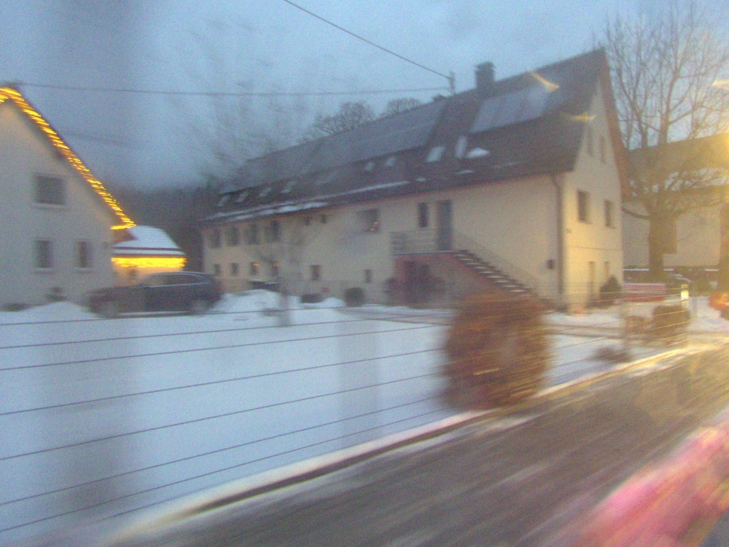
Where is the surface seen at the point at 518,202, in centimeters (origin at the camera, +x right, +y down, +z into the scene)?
(586, -259, 1755)

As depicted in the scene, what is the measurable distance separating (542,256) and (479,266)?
7.45ft

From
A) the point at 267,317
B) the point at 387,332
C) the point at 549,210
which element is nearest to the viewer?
the point at 387,332

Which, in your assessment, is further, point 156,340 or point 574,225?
point 574,225

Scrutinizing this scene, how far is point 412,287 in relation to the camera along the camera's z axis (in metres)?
20.6

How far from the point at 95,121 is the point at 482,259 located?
17.4 m

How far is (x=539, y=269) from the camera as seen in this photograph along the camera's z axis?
55.9ft

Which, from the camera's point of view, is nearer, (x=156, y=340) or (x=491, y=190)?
(x=156, y=340)

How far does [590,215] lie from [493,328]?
16.2 m

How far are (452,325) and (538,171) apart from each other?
13.3 metres

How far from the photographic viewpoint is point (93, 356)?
6788 millimetres

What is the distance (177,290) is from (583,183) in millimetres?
15667

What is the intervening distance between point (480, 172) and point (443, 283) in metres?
4.71

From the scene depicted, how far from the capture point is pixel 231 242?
31301 millimetres

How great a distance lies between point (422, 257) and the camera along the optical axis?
63.4ft

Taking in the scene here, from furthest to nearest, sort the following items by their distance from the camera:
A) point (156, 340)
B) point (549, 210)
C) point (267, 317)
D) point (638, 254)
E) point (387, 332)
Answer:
point (638, 254)
point (549, 210)
point (267, 317)
point (387, 332)
point (156, 340)

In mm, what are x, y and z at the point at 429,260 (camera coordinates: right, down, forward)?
(2843, -548, 20343)

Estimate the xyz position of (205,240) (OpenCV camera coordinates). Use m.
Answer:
(-11.27, -2.24, 33.41)

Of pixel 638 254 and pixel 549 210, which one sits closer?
pixel 549 210

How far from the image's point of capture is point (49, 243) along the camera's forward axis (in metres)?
20.2

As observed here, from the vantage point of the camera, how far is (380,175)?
22529 millimetres

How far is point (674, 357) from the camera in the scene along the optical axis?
7.31 meters

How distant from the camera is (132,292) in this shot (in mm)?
16496
